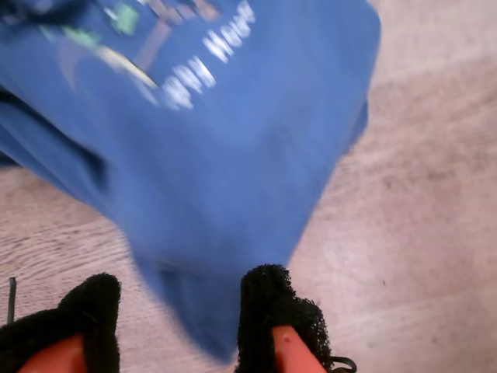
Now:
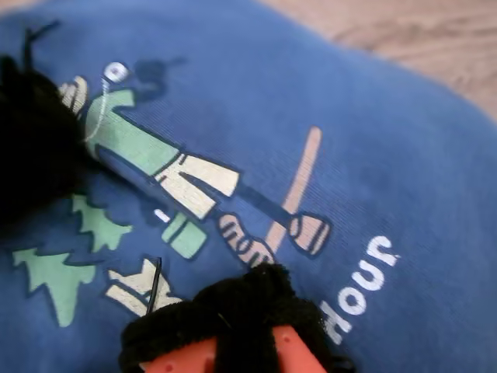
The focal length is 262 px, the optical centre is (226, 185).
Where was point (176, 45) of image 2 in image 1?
out of view
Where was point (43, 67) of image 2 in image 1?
out of view
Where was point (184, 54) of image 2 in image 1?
out of view
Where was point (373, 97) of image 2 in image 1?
out of view
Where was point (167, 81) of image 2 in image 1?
out of view
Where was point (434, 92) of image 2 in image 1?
out of view
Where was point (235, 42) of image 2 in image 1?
out of view
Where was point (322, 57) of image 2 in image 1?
out of view
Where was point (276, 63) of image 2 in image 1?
out of view
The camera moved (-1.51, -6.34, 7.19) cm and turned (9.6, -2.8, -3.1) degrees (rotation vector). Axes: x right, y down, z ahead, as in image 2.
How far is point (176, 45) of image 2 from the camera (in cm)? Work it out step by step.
Match in image 1: out of view, so can't triangulate
Estimated depth ~ 15.8 cm
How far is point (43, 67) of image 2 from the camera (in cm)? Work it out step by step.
Match in image 1: out of view, so can't triangulate
Estimated depth ~ 16.2 cm
